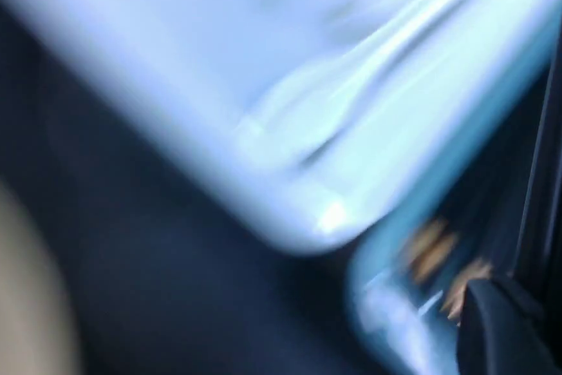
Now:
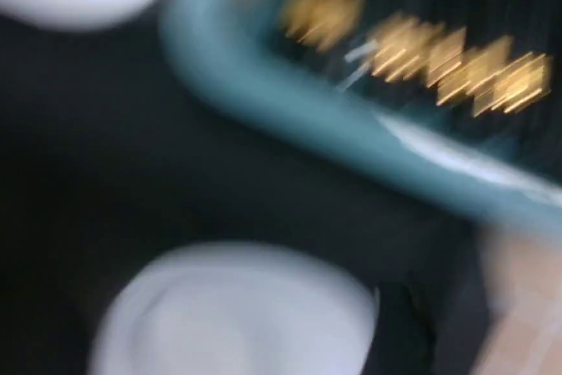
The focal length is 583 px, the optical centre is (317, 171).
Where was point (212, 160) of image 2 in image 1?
[310, 353]
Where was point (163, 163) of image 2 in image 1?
[267, 349]
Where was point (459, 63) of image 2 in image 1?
hidden
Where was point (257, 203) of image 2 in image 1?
out of view
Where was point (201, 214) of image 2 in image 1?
out of view
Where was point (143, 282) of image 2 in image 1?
out of view
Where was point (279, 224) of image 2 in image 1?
out of view
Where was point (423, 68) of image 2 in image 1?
hidden
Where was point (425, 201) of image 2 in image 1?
out of view
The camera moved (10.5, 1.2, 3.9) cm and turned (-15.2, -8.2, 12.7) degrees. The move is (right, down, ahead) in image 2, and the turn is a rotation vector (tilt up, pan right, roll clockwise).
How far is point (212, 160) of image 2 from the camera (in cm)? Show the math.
In image 1: (310, 353)
Lens distortion: small
With the camera's turn undone = (310, 353) rotated by (15.2, 8.2, -12.7) degrees = (414, 183)
Disparity in x = 414 - 212 = 202 px
Pixels from centre = 414 - 317 = 97 px
Depth = (focal length × move right - pixels from centre × move ahead) / disparity = (583 × 10.5 - 97 × 3.9) / 202 = (6121.5 - 378.3) / 202 = 5743.2 / 202 = 28.4 cm
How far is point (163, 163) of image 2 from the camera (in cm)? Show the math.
In image 1: (267, 349)
Lens distortion: small
With the camera's turn undone = (267, 349) rotated by (15.2, 8.2, -12.7) degrees = (373, 187)
Disparity in x = 373 - 163 = 210 px
Pixels from centre = 373 - 317 = 56 px
Depth = (focal length × move right - pixels from centre × move ahead) / disparity = (583 × 10.5 - 56 × 3.9) / 210 = (6121.5 - 218.4) / 210 = 5903.1 / 210 = 28.1 cm
